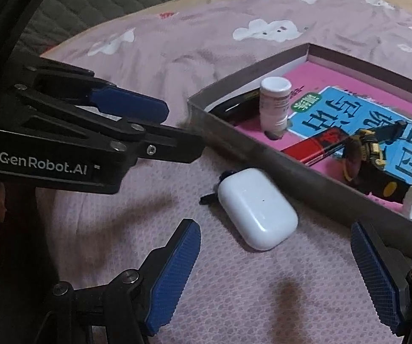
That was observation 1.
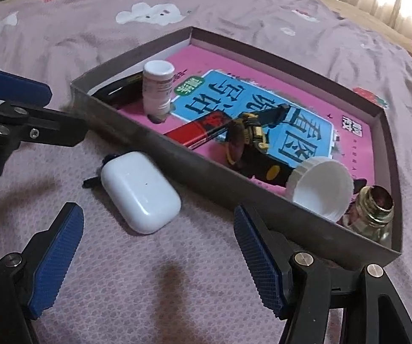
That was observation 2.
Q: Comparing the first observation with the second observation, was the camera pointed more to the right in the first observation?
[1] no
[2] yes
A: [1]
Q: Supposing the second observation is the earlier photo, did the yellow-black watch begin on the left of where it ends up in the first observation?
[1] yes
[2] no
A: [1]
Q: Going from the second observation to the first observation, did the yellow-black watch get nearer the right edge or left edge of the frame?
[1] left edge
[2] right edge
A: [2]
